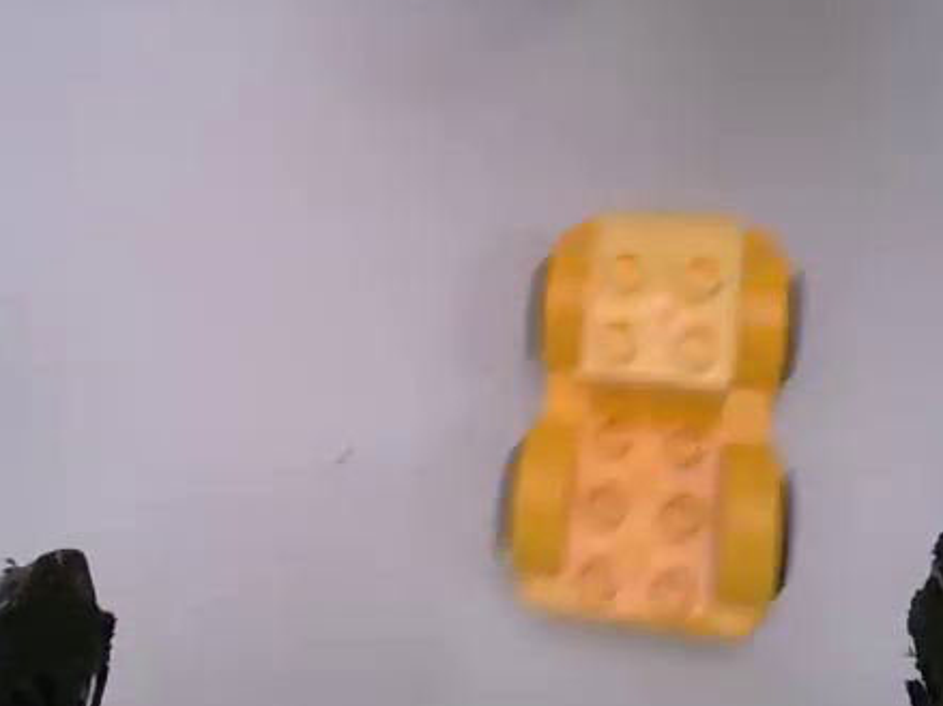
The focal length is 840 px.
How far in front of the tool tip does the paler yellow sloped brick seen at (660, 305) sit along the gripper's axis, ignoring sideways offset?
a: 11 inches
b: 18 inches
c: 4 inches
d: 6 inches
c: 4 inches
Is the paler yellow sloped brick seen at (660, 305) within 0.75 inches of the gripper's line of approach?
a: Yes
b: No
b: No
